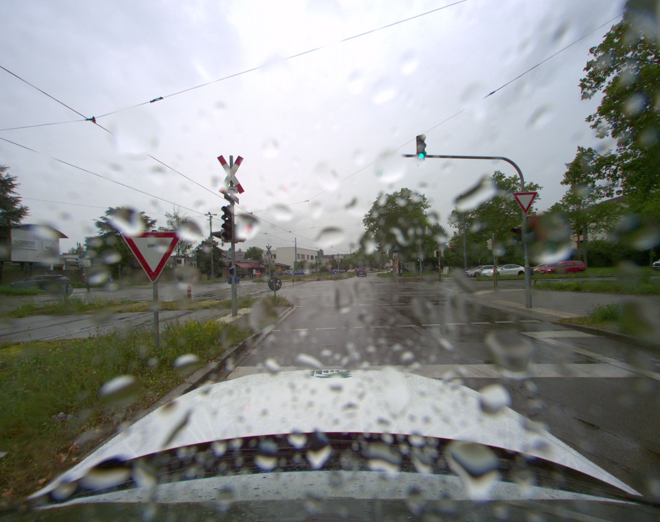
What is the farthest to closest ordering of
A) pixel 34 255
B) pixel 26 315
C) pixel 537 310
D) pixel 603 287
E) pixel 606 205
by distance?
pixel 34 255 → pixel 606 205 → pixel 603 287 → pixel 26 315 → pixel 537 310

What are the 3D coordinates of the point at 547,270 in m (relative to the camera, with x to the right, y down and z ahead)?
(24.09, 1.03, 30.63)

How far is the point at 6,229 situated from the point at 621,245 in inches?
4121

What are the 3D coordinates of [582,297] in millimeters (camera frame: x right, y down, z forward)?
(9738, 1412, 10684)

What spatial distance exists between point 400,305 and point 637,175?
1172cm

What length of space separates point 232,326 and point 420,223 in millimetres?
46110

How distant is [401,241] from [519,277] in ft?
96.6

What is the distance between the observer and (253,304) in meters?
11.0

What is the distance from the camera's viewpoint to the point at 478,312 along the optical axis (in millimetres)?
8765

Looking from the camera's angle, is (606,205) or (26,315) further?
(606,205)

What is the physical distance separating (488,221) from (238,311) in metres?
43.4

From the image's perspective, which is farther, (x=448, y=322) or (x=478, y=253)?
(x=478, y=253)

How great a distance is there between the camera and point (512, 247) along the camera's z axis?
173 feet

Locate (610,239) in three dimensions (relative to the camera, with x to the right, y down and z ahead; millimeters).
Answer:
(57681, -4432, 57430)

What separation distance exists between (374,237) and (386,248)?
4.27 meters

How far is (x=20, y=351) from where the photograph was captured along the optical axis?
5.07 m

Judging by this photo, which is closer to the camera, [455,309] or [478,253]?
[455,309]

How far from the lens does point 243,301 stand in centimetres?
1159

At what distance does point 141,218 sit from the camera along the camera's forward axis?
219ft

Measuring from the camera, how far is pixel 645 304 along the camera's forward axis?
8538 millimetres

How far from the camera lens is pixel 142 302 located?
1319 cm

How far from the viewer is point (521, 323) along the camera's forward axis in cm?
711

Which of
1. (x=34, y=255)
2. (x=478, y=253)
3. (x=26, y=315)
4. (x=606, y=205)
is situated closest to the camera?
(x=26, y=315)
